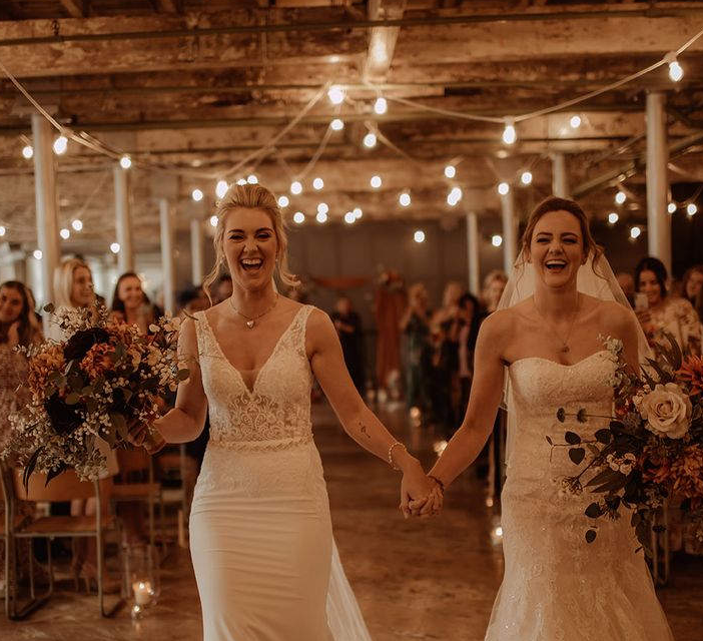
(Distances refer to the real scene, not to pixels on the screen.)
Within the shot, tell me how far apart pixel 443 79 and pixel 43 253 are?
3.86m

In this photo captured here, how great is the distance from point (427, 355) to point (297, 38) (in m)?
5.97

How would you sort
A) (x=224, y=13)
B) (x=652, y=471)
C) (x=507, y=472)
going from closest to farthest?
1. (x=652, y=471)
2. (x=507, y=472)
3. (x=224, y=13)

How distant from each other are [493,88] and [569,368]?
289 inches

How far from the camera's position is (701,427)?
257cm

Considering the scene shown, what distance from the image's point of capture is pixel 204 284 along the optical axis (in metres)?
2.88

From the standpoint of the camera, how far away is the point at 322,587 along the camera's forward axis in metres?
2.84

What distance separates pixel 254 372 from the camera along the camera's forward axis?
2.93m

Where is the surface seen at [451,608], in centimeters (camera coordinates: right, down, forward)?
(51, 147, 476)

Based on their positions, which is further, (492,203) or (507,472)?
(492,203)

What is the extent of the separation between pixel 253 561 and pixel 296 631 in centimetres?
24

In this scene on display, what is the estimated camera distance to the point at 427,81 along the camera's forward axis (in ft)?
27.7

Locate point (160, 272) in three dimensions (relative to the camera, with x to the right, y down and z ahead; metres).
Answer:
(-4.49, -1.12, 21.87)

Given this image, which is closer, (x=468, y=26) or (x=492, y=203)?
(x=468, y=26)

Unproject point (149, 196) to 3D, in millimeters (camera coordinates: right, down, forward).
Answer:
(-3455, -2118, 15910)

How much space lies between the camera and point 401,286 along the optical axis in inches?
639

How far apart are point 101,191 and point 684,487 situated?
1345cm

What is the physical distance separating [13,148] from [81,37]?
4.98m

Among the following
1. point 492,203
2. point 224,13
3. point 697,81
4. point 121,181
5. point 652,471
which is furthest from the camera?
point 492,203

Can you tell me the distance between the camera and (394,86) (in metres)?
8.19

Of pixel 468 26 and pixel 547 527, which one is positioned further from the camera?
pixel 468 26

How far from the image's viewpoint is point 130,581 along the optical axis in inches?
198

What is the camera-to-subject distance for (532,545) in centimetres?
294
